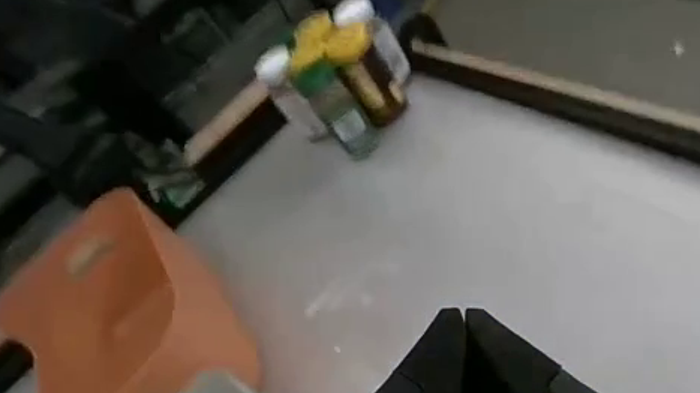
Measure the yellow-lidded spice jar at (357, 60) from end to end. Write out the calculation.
True size ≈ 11.1 cm
Endpoints: (340, 28), (390, 120)
Size in pixels = √((390 - 340)² + (120 - 28)²) = 105 px
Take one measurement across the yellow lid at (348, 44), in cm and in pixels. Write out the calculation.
True size ≈ 5.0 cm
Endpoints: (325, 52), (371, 37)
Size in pixels = √((371 - 325)² + (52 - 37)²) = 48 px
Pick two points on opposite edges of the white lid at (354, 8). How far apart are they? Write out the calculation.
True size ≈ 4.5 cm
Endpoints: (332, 16), (371, 3)
Size in pixels = √((371 - 332)² + (16 - 3)²) = 41 px
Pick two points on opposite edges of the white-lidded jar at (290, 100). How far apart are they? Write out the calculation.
True size ≈ 11.1 cm
Endpoints: (266, 52), (309, 138)
Size in pixels = √((309 - 266)² + (138 - 52)²) = 96 px
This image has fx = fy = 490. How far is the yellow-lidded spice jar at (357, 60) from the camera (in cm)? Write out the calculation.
Depth = focal length · true size / size in pixels = 490 · 11.1 / 105 = 51.8 cm
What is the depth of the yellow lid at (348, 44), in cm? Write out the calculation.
Depth = focal length · true size / size in pixels = 490 · 5.0 / 48 = 51.0 cm
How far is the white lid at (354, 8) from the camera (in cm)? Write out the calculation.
Depth = focal length · true size / size in pixels = 490 · 4.5 / 41 = 53.8 cm
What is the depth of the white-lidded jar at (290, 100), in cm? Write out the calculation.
Depth = focal length · true size / size in pixels = 490 · 11.1 / 96 = 56.7 cm
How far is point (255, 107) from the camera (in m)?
0.735
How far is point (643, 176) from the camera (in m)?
0.387
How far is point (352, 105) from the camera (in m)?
0.530
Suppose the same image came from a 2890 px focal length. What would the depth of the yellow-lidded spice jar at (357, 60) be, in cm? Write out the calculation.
Depth = focal length · true size / size in pixels = 2890 · 11.1 / 105 = 305.5 cm
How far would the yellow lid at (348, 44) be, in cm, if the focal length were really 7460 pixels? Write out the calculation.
Depth = focal length · true size / size in pixels = 7460 · 5.0 / 48 = 777.1 cm
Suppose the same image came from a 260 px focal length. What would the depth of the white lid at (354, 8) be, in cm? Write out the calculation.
Depth = focal length · true size / size in pixels = 260 · 4.5 / 41 = 28.5 cm
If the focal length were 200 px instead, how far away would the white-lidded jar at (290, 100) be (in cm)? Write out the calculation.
Depth = focal length · true size / size in pixels = 200 · 11.1 / 96 = 23.1 cm
